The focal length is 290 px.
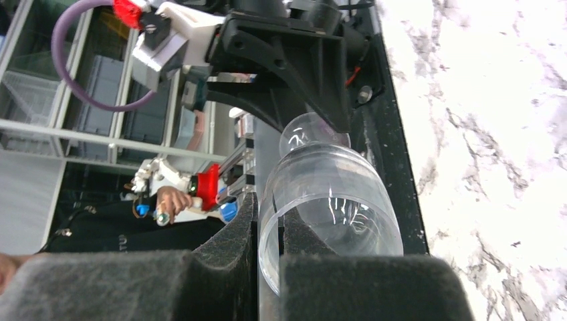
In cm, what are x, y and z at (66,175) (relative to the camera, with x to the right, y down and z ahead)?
(-175.1, 10.7, 229.9)

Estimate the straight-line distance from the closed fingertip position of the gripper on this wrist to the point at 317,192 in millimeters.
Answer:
30

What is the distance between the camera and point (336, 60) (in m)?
0.250

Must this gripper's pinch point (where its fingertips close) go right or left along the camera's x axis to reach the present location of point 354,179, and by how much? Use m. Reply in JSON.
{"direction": "right", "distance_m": 0.038}

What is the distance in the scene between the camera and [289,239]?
0.086 metres

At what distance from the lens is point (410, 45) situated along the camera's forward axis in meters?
0.420

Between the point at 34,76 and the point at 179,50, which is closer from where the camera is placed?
the point at 179,50

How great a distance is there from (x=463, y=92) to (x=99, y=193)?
8.958ft

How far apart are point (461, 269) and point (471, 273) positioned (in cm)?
1.1

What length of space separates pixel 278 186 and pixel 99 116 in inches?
83.33

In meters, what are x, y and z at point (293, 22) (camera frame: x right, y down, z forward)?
(0.007, -0.113, 0.234)

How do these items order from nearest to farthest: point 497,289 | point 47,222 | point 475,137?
point 497,289, point 475,137, point 47,222

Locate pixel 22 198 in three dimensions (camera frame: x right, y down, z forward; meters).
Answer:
(-1.841, 0.257, 2.009)

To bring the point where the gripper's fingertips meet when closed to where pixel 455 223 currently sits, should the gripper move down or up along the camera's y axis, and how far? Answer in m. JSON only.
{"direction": "down", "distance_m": 0.050}

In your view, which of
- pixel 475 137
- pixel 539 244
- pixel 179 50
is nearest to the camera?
pixel 179 50

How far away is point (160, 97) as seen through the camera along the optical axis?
6.851ft

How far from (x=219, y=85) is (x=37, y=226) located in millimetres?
2476

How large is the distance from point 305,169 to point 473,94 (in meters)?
0.289

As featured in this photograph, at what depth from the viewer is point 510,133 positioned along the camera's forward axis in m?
0.292

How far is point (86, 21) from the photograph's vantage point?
196.6 centimetres

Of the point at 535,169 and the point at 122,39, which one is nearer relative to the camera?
the point at 535,169

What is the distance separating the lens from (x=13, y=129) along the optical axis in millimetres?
1678

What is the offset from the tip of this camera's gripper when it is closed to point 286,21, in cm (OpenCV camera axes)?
(0.6, -13.2, 8.1)

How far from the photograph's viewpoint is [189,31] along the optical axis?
224mm

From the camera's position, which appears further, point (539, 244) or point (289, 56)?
point (539, 244)

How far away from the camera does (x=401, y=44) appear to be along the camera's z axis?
1.430 feet

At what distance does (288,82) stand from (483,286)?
28.3cm
